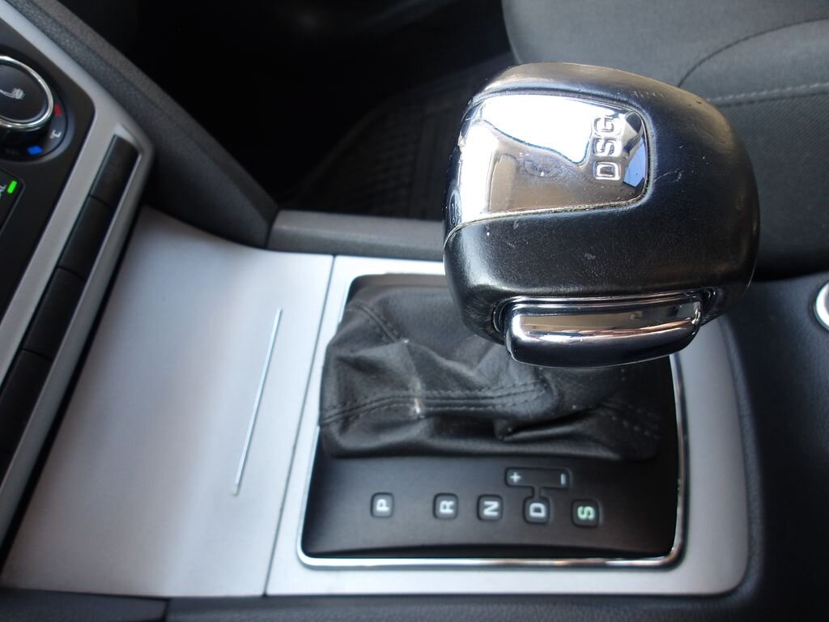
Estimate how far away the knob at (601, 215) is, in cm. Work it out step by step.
Endpoints: (445, 215), (760, 215)
Real size ≈ 8.2 cm
Apparent size = 760 - 445 = 315 px
Focal length ≈ 650 px
Depth = focal length * real size / apparent size = 650 * 8.2 / 315 = 16.9 cm
